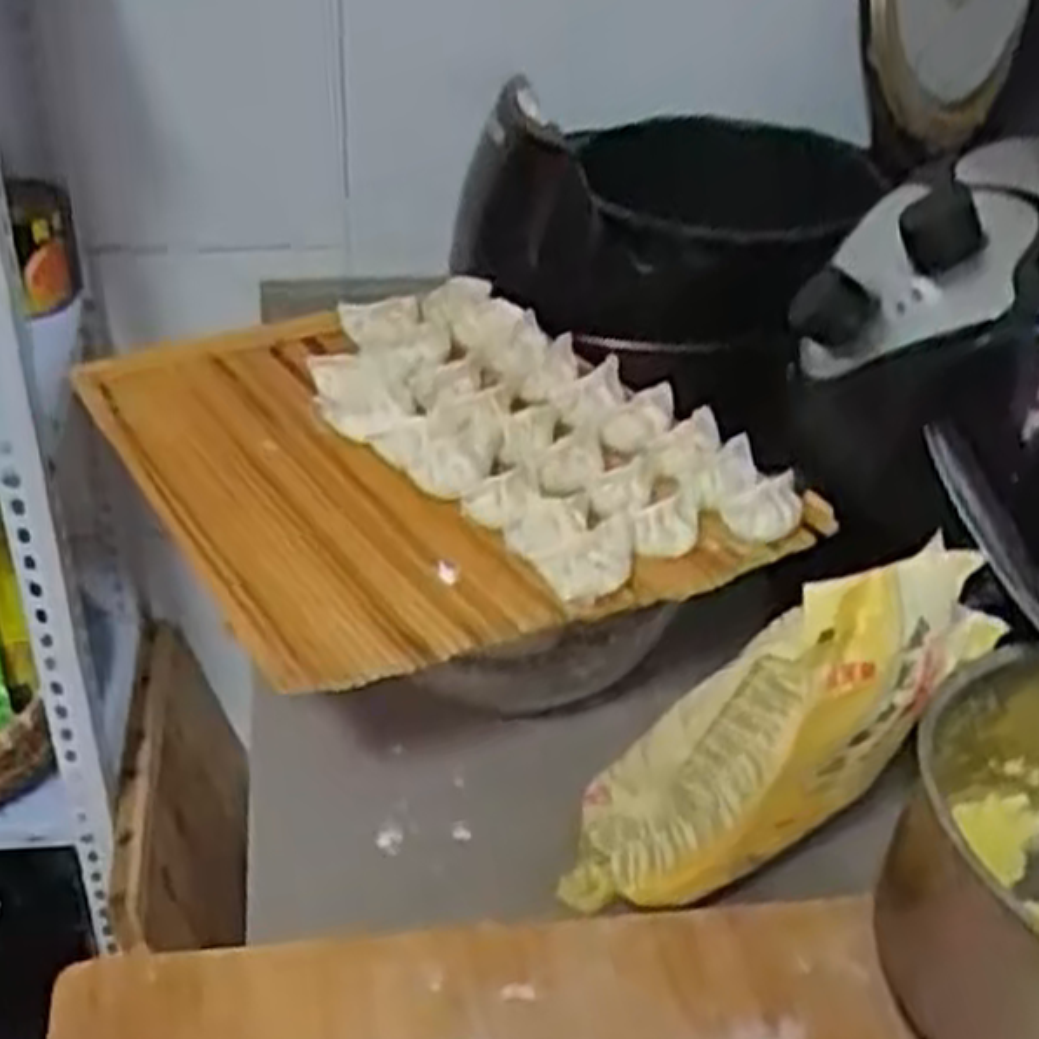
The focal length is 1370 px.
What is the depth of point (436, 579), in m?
0.796
